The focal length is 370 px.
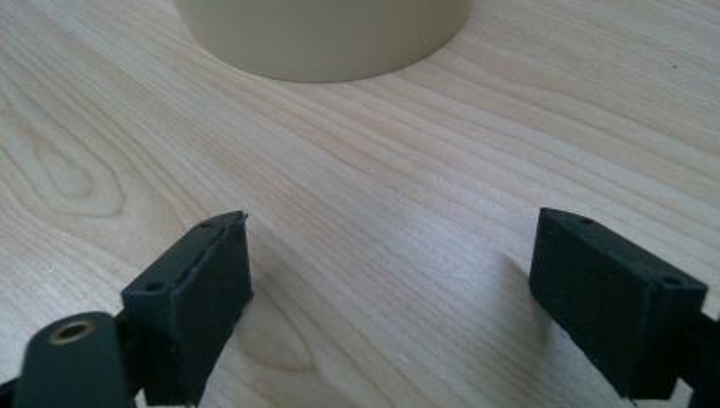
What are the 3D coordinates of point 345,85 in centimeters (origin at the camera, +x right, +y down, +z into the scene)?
(-0.5, -4.4, 13.9)

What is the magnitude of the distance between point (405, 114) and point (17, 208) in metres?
0.128

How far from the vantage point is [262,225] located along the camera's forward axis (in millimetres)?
111

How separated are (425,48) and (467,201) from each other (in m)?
0.065

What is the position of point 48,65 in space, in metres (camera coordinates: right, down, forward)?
(-0.124, -0.055, 0.146)

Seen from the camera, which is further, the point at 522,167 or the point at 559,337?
the point at 522,167

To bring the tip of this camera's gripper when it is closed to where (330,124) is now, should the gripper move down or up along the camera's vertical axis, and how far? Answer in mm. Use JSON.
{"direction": "up", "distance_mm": 34}

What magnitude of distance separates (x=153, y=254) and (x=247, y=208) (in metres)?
0.029

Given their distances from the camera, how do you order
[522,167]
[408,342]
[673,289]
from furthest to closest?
1. [522,167]
2. [408,342]
3. [673,289]

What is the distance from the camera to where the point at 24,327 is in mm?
97

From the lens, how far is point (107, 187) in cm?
11.8

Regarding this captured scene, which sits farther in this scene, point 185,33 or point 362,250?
point 185,33

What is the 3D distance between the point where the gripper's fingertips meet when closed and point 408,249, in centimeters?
1.0

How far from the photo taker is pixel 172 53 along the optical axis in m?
0.149

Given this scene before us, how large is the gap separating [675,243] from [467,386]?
0.076m

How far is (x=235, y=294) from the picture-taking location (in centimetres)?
8.0

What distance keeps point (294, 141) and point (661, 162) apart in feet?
0.402

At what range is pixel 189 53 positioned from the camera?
0.148 meters

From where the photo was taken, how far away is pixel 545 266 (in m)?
0.082

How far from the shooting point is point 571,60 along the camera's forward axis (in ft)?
0.476

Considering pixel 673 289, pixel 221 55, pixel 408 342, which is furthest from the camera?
pixel 221 55

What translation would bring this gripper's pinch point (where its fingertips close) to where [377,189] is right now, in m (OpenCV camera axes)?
(-0.003, -0.011, 0.004)

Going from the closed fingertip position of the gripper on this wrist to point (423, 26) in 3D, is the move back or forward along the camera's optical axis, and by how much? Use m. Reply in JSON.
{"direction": "forward", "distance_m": 0.019}

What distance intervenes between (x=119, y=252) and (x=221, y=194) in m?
0.033

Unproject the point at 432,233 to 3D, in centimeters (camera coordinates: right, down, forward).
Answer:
(2.2, 0.9, 10.9)

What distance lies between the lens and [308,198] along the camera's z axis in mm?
116

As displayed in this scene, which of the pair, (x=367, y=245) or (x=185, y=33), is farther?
(x=185, y=33)
